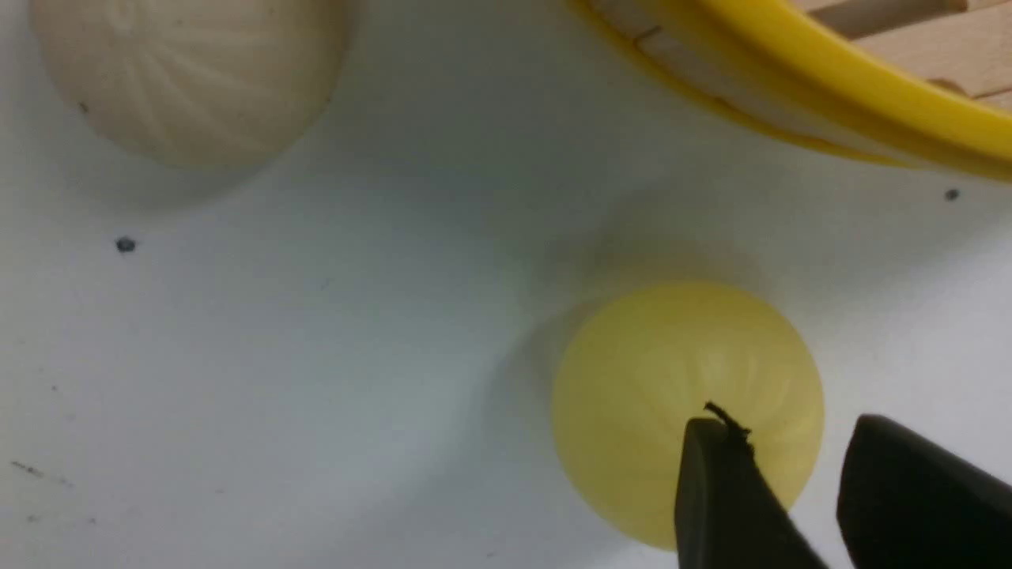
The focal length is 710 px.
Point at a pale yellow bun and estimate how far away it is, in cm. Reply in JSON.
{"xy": [655, 378], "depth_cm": 13.1}
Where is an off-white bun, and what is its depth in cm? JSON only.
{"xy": [190, 72], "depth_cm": 11.8}
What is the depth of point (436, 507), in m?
0.161
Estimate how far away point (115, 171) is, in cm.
14.3
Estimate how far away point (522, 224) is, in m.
0.146
